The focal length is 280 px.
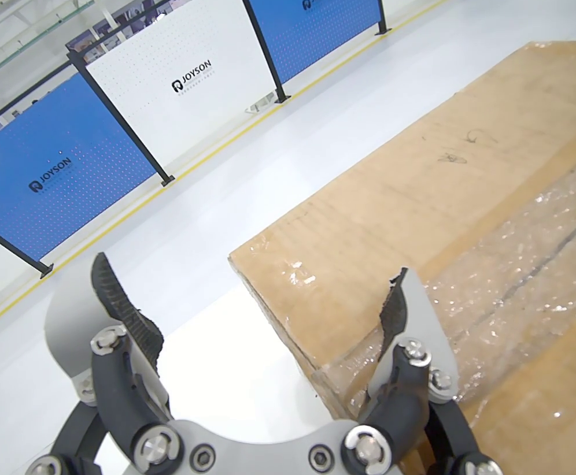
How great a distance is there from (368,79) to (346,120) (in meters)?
0.720

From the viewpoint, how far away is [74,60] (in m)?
1.977

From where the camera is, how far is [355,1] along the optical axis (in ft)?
10.002

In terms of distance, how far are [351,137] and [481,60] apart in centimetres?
111.6

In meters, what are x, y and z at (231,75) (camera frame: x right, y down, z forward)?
(-0.525, -1.507, 2.658)

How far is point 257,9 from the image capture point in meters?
2.577

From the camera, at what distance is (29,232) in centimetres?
222.0

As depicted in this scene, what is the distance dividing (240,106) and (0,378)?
295.0 cm

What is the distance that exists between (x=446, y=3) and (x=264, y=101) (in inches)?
101.13

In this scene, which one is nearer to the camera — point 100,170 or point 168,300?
point 168,300

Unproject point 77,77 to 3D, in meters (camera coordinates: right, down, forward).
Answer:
(-1.610, -1.240, 2.028)

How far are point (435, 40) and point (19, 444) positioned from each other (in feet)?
13.726

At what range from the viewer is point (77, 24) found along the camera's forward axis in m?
5.743

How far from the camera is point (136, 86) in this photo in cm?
226.9

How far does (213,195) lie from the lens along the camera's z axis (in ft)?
6.863

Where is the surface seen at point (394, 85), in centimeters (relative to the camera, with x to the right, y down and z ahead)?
(81.1, -115.6, 227.2)

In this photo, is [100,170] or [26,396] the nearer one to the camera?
[26,396]

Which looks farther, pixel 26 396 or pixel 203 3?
pixel 203 3

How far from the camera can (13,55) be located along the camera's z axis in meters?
5.216

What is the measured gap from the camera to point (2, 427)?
120.4 centimetres

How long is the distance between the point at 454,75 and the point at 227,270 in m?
2.043
